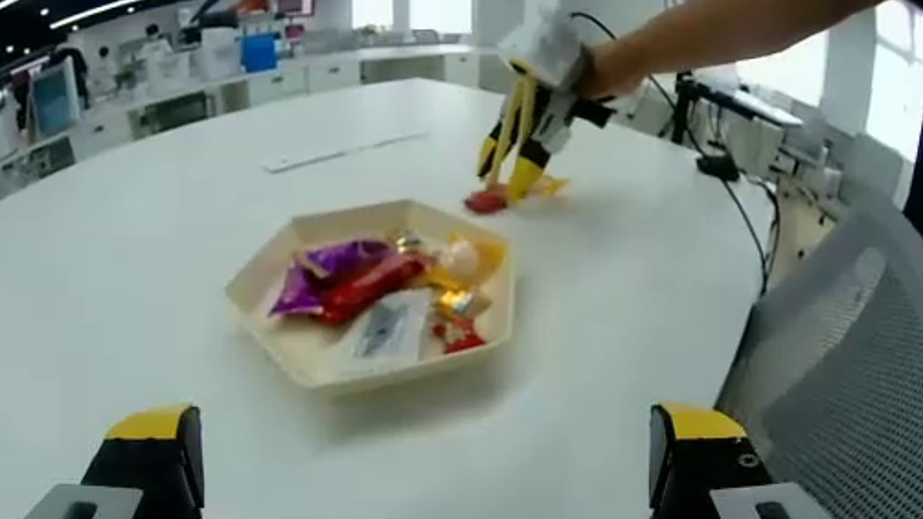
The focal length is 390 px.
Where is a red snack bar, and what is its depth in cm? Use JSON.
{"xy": [394, 273], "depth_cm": 27.5}
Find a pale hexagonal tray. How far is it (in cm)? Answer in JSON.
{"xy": [298, 345], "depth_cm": 24.3}
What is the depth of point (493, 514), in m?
0.15
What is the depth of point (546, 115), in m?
0.38
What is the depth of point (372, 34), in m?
4.18
